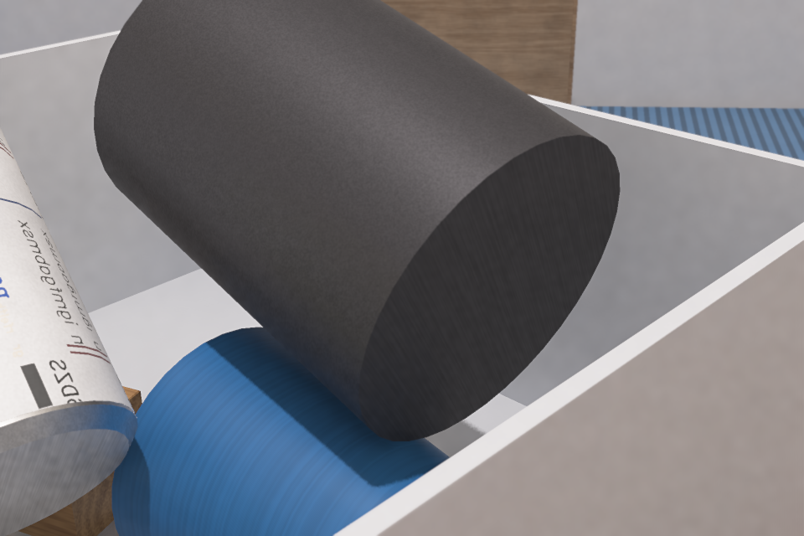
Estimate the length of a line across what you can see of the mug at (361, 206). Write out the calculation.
Real span ≈ 13.8 cm
Edges: (112, 47), (556, 331)
Span in pixels = sqrt((556 - 112)^2 + (331 - 47)^2) = 527 px
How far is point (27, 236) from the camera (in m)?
0.261
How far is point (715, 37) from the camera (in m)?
3.429
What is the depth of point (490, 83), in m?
0.247
